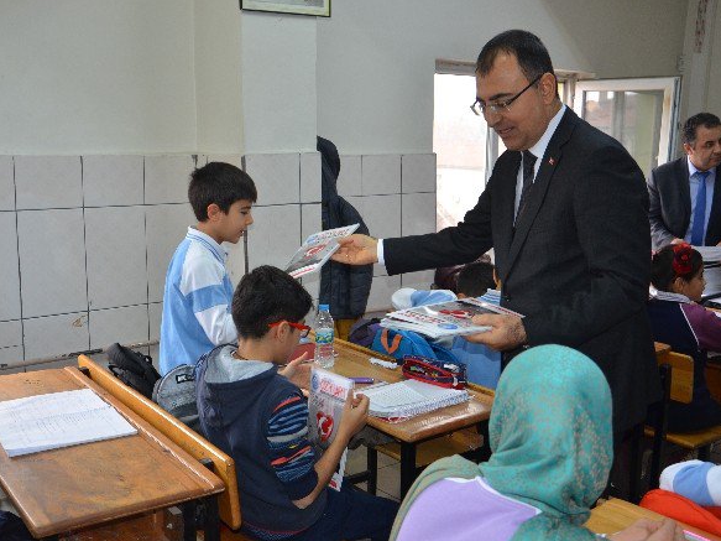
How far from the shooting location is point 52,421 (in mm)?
2272

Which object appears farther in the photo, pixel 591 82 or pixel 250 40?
pixel 591 82

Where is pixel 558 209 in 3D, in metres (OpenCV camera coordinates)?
(0.55, -0.17, 2.11)

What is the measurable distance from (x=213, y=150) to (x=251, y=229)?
528 mm

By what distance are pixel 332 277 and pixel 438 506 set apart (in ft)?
9.81

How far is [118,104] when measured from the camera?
398 centimetres

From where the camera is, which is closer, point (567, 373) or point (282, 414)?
point (567, 373)

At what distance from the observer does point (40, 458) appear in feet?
6.65

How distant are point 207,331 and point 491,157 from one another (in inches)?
139

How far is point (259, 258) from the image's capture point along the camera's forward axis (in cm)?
399

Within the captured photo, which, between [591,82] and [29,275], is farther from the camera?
[591,82]

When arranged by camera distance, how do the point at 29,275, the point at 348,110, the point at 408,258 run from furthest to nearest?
1. the point at 348,110
2. the point at 29,275
3. the point at 408,258

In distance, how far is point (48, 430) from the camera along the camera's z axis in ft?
7.20

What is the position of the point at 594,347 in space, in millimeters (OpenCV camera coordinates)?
(659, 216, 2148)

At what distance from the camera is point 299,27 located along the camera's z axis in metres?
3.98

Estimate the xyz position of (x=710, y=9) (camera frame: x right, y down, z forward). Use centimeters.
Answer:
(297, -222, 649)

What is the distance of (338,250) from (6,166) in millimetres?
1824

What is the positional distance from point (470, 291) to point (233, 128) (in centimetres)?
152

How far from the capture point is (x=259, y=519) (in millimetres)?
2124

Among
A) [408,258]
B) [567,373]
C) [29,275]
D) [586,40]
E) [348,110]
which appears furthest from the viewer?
[586,40]

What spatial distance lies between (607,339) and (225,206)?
1593mm

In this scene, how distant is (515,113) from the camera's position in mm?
2147

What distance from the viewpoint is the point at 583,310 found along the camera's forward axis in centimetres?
201
